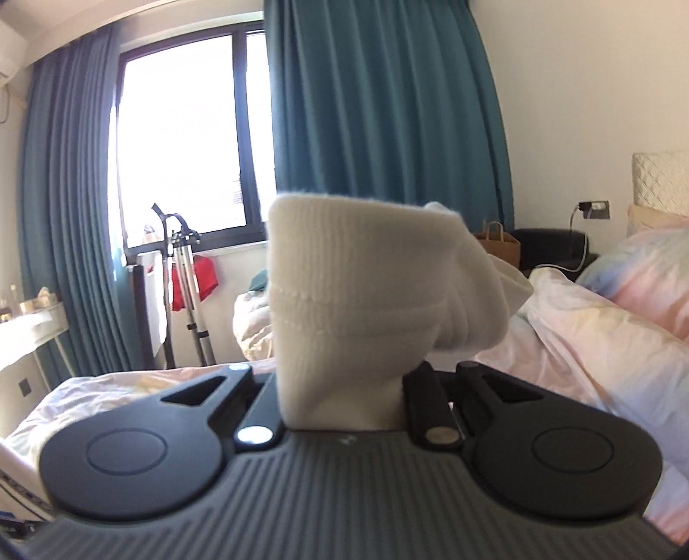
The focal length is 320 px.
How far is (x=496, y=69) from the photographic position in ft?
5.63

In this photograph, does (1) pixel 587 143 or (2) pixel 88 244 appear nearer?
(1) pixel 587 143

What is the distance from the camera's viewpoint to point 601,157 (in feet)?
3.72

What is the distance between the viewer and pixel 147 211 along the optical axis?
1703mm

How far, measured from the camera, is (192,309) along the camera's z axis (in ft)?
4.73

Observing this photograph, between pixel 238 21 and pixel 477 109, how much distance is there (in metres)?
1.76

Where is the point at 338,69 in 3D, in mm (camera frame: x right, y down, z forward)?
(-73, -1187, 1625)

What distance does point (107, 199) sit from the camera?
4.728ft

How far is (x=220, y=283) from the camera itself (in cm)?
170.4

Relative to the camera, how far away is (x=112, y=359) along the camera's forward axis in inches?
59.46

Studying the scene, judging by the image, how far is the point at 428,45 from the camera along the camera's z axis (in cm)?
169.9

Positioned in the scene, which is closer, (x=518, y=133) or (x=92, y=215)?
(x=92, y=215)

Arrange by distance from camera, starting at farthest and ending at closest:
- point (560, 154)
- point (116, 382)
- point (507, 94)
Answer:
point (507, 94)
point (560, 154)
point (116, 382)

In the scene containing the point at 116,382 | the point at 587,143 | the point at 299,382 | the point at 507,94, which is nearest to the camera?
the point at 299,382

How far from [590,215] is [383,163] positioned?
3.899 ft

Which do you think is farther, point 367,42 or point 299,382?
point 367,42

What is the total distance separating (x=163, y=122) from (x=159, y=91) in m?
0.26

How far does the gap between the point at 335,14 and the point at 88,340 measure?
8.539 ft

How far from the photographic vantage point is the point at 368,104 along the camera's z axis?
66.33 inches

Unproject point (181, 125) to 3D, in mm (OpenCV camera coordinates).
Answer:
(-1092, -933, 1700)

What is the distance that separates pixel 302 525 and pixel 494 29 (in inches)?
98.90

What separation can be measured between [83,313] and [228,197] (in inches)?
48.44

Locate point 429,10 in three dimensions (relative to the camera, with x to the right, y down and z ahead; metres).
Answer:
(0.554, -1.829, 1.657)
